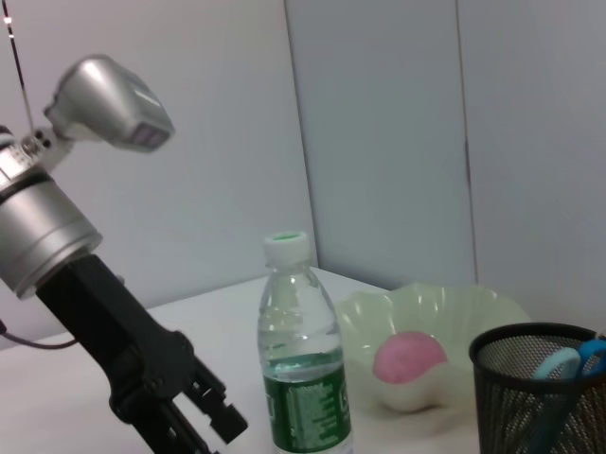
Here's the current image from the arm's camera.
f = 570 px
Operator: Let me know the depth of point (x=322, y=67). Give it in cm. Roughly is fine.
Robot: 87
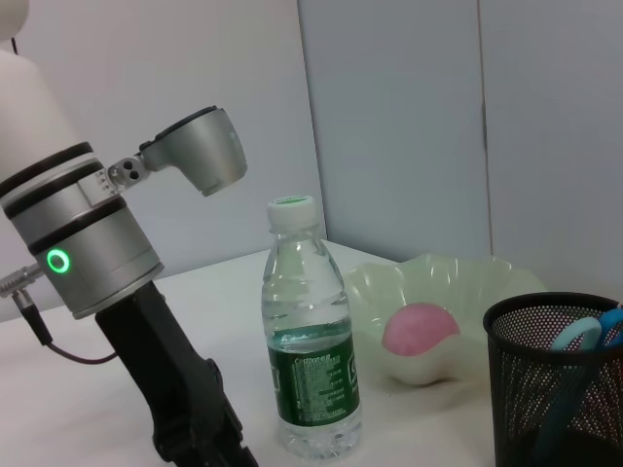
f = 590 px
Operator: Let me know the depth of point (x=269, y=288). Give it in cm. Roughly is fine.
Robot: 39
